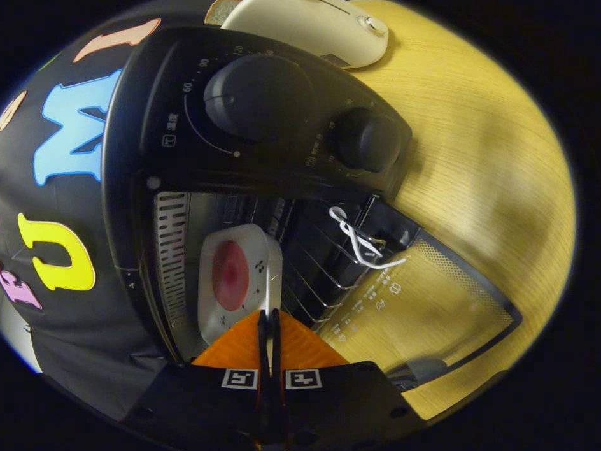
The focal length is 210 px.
> How far back from the lens is the black toaster oven near (161, 123), in centimeters? No need to be exact. Answer in JSON.
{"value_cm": 5}
> Please tell me the depth of the spot at pixel (314, 373) as seen from the camera. Measure in centimeters. No need to be exact. Answer in JSON.
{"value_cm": 6}
> nearer the camera? the spot at pixel (135, 133) or the spot at pixel (233, 137)
Answer in JSON.
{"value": "spot at pixel (135, 133)"}
